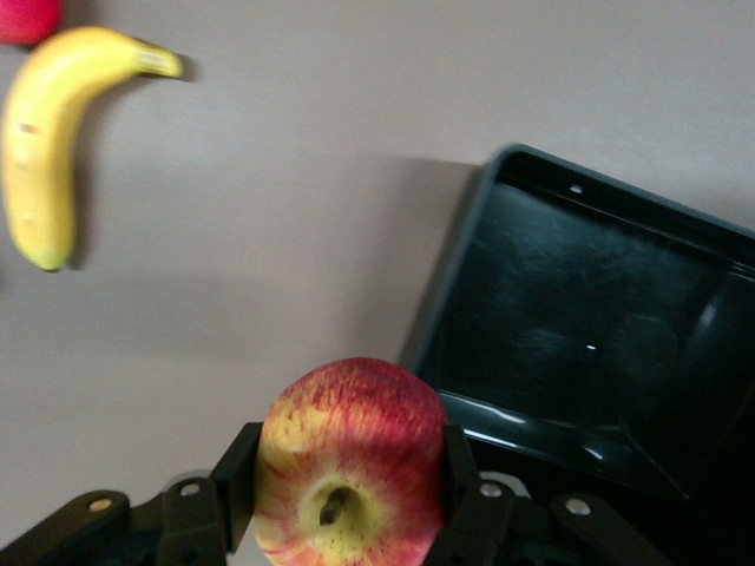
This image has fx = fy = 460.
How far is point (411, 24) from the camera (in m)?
0.327
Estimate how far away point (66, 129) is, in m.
0.324
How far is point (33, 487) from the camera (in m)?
0.427
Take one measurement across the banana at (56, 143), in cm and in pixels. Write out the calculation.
Real size ≈ 16.2 cm
Edges: (8, 225), (122, 35)
Size in the image = √((122 − 8)² + (225 − 35)²) = 222 px
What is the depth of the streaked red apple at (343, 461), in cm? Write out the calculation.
Real size ≈ 5.5 cm
Edges: (257, 460), (441, 464)
Size in the image = √((441 − 257)² + (464 − 460)²) = 184 px
Distance from the camera = focal length × real size ÷ size in the image = 460 × 5.5 ÷ 184 = 13.8 cm
